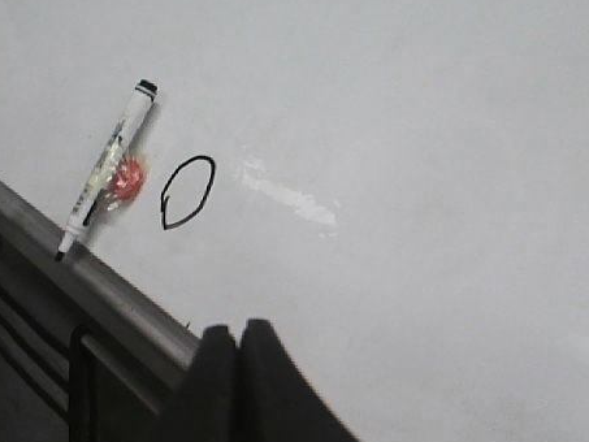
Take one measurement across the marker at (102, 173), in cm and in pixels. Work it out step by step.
Physical span ≈ 14.0 cm
Edges: (57, 260), (151, 82)
Span in the image = √((151 − 57)² + (260 − 82)²) = 201 px
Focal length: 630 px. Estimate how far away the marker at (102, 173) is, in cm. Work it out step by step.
Depth = focal length × physical span ÷ span in the image = 630 × 14.0 ÷ 201 = 43.9 cm
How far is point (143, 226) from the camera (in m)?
0.436
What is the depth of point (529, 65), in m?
0.322
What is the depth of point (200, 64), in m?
0.447
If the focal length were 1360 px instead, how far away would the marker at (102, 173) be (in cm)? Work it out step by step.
Depth = focal length × physical span ÷ span in the image = 1360 × 14.0 ÷ 201 = 94.7 cm
